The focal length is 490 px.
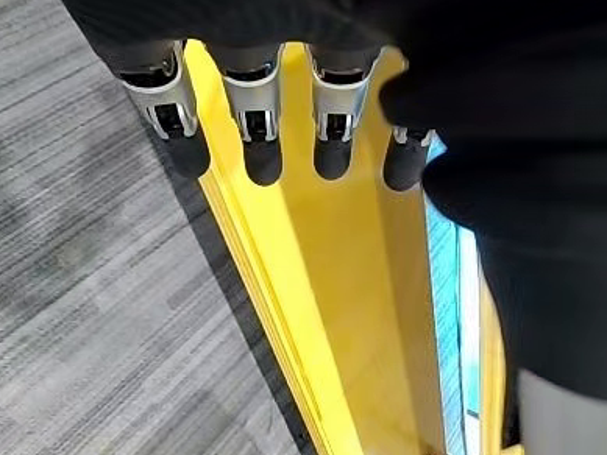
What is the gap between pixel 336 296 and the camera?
0.856m

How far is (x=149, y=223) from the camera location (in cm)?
77.7

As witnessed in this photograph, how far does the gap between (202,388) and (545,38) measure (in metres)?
0.943

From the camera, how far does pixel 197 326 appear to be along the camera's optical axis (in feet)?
2.874

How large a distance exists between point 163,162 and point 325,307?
0.360 meters

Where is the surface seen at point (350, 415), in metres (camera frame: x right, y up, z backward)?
(0.096, -0.388, -0.975)

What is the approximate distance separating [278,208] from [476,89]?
25.94 inches

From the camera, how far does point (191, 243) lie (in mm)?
838

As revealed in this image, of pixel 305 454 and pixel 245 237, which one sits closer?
pixel 245 237

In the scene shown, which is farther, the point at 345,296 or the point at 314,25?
the point at 345,296

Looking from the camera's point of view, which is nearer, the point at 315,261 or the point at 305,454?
the point at 315,261

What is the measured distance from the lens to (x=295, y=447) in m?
1.168

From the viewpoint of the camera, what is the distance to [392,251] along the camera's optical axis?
0.951m

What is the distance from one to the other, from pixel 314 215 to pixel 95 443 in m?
0.515

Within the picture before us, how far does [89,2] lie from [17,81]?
0.645 m

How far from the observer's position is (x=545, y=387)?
6.9 centimetres

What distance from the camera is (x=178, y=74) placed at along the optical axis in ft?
0.413

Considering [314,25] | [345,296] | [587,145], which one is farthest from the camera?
[345,296]

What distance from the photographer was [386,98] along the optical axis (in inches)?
2.88

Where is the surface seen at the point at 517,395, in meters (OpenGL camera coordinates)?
(0.034, -0.027, -0.076)

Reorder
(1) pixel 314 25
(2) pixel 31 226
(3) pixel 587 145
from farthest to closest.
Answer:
(2) pixel 31 226 → (1) pixel 314 25 → (3) pixel 587 145

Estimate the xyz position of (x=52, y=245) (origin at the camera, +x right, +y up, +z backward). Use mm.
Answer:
(-352, -26, -673)

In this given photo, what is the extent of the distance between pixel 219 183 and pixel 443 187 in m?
0.587
